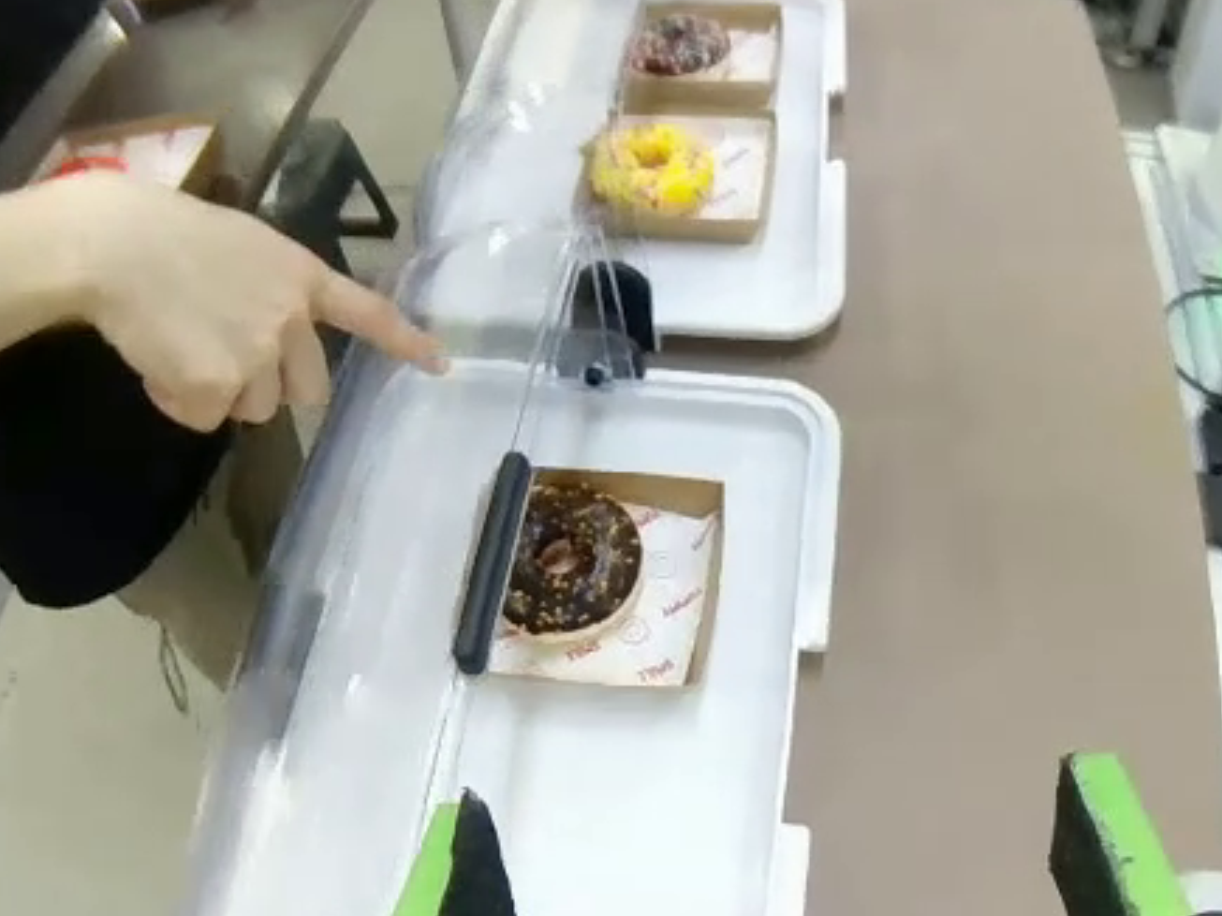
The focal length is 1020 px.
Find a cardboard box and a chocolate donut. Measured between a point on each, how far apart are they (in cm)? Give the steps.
Cardboard box: pixel (737, 85), depth ≈ 78.9 cm
Chocolate donut: pixel (574, 571), depth ≈ 56.7 cm
Offset across the image ≈ 39.7 cm
Depth offset = 78.9 - 56.7 = 22.2 cm
Straight-line distance = √(offset across the image² + depth offset²) = √(39.7² + 22.2²) = 45.5 cm
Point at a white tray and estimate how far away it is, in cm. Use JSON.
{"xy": [639, 802], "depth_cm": 52.4}
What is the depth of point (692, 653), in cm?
55.8
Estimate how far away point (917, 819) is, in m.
0.522
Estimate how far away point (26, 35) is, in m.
0.543
